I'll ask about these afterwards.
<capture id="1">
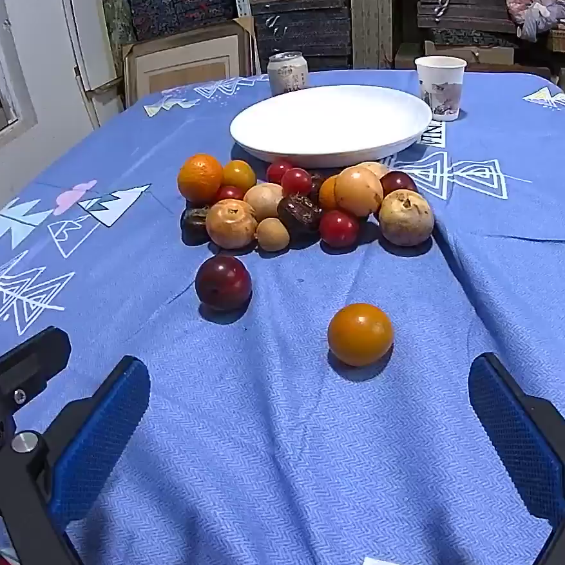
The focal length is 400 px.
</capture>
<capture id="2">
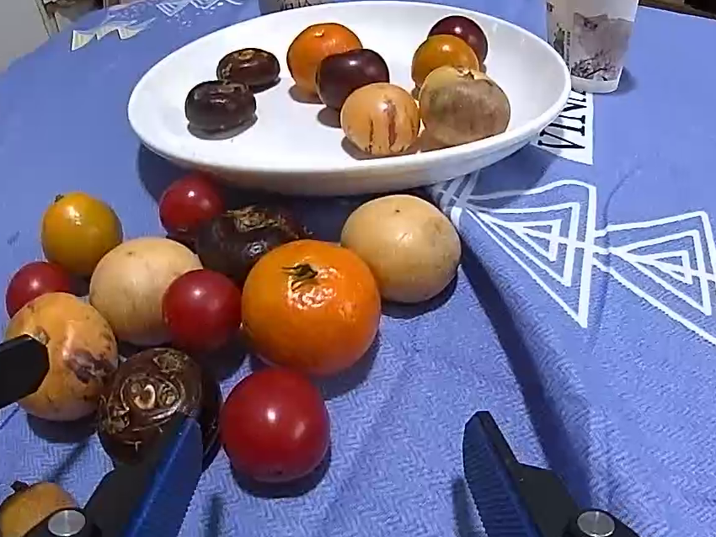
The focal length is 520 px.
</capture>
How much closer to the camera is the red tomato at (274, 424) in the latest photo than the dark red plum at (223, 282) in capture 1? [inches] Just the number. 5.8
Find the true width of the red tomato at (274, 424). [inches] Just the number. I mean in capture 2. 1.2
